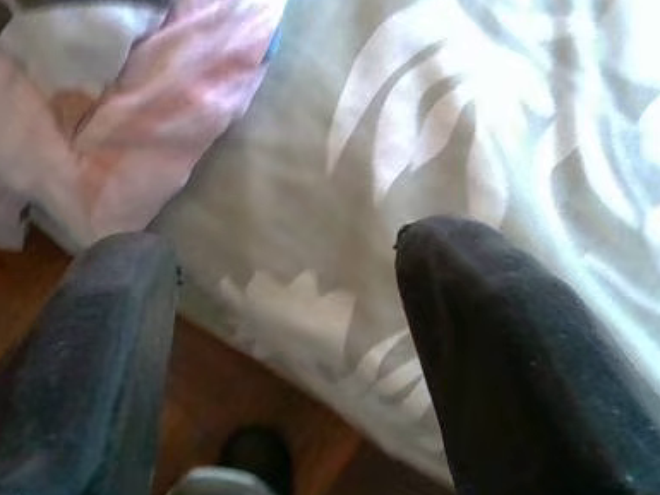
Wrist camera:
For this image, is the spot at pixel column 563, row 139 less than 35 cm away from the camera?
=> Yes.
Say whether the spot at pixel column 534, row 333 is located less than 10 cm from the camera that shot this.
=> Yes.
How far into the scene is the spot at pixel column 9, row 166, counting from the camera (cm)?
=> Close to 26.1 cm.
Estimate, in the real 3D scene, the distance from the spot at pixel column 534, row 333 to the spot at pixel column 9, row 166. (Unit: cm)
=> Close to 24.6 cm.
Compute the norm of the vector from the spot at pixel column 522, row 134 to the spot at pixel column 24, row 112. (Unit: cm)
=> The distance is about 18.8 cm.
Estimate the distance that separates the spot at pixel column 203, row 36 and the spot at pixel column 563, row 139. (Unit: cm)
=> Roughly 14.1 cm.
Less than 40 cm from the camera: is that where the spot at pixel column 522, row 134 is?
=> Yes.
